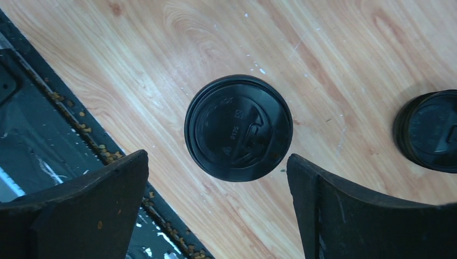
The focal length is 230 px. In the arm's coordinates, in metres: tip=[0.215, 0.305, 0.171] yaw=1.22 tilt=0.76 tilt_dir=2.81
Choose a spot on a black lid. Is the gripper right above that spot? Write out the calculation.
Black lid: pixel (426, 120)
Going straight down, the gripper lands at: (225, 128)
Error right in the picture ≈ 0.233 m
Error up in the picture ≈ 0.011 m
Picture right, in the arm's axes = (cos(yaw), sin(yaw)) = (cos(1.22), sin(1.22)) = (0.344, 0.939)
Picture up, in the arm's axes = (-sin(yaw), cos(yaw)) = (-0.939, 0.344)
Move = error right × picture right + error up × picture up = 0.233 × (0.344, 0.939) + 0.011 × (-0.939, 0.344) = (0.070, 0.223) m
Goal = tip + move = (0.215, 0.305) + (0.070, 0.223) = (0.285, 0.528) m
Length of the move = √(0.070² + 0.223²) = 0.234 m
Lined up (within 0.02 m)? 0.234 ≥ 0.02, so no
